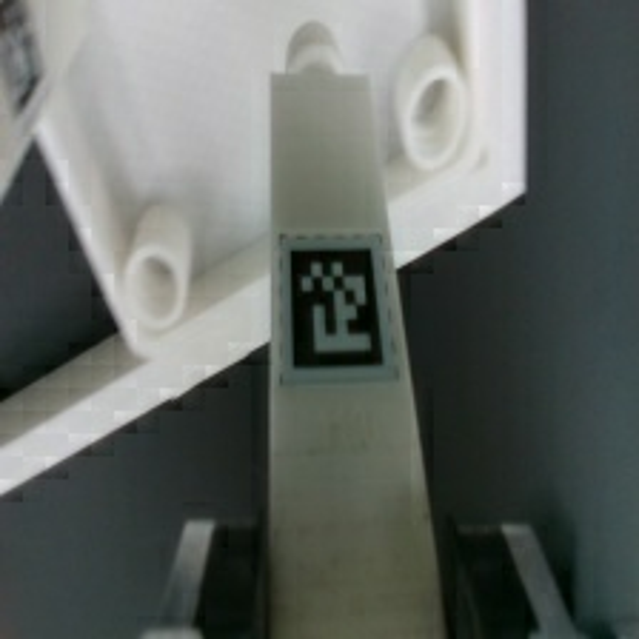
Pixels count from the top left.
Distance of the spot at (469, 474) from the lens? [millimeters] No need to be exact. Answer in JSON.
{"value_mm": 397}

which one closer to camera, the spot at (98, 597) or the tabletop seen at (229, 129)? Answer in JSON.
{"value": "tabletop seen at (229, 129)"}

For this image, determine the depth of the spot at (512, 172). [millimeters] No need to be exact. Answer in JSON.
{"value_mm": 257}

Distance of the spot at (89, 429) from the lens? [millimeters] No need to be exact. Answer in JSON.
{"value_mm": 293}

